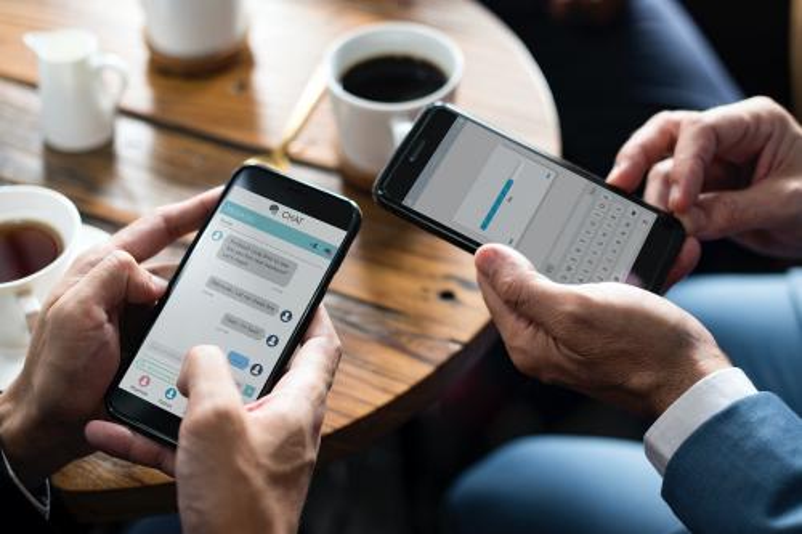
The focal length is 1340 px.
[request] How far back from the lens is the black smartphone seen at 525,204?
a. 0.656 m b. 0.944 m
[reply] a. 0.656 m
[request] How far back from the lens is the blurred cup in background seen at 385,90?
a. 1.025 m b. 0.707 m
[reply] b. 0.707 m
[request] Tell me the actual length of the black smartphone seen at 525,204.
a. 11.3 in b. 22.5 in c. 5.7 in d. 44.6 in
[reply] c. 5.7 in
